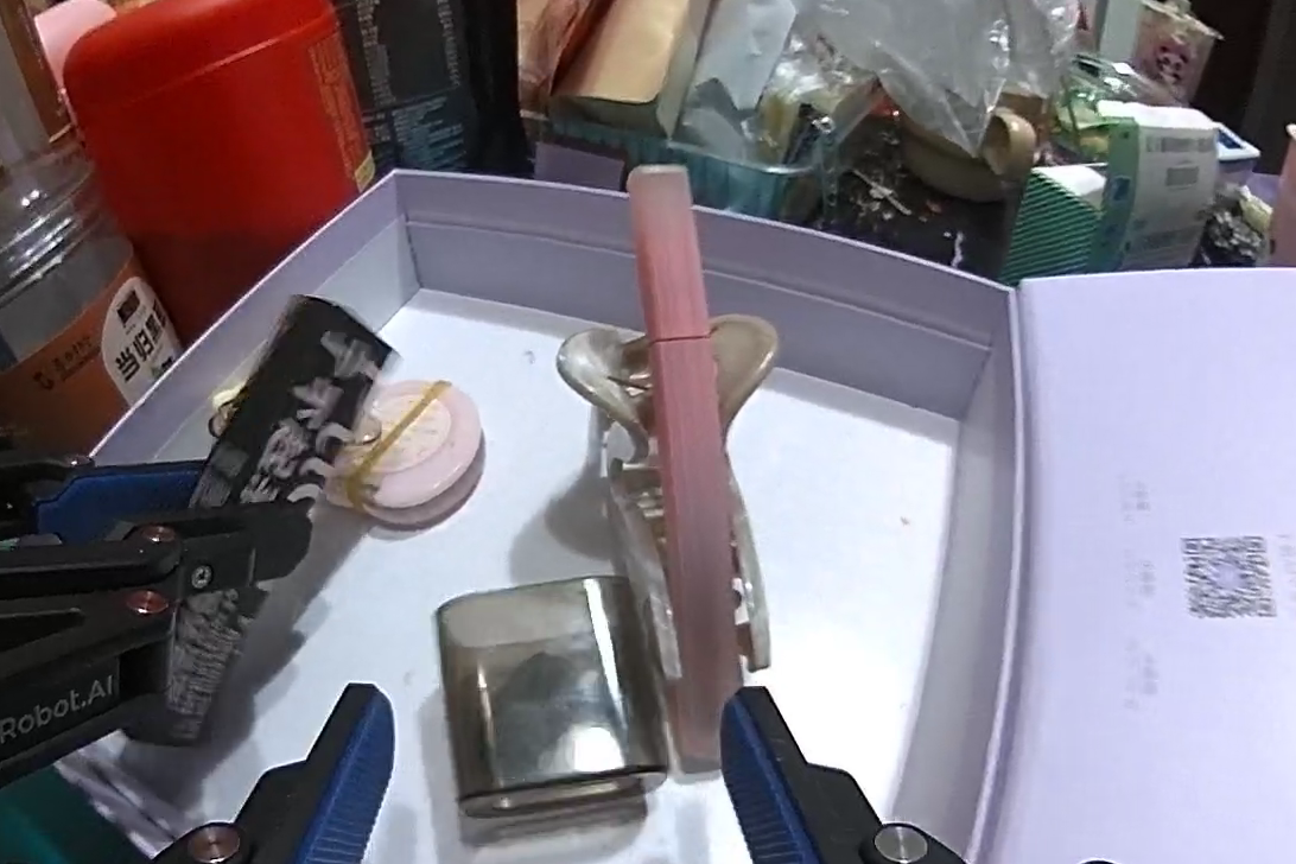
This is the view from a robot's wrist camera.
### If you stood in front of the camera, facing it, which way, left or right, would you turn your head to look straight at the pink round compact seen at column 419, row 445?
right

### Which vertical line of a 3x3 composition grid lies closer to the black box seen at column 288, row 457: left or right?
left

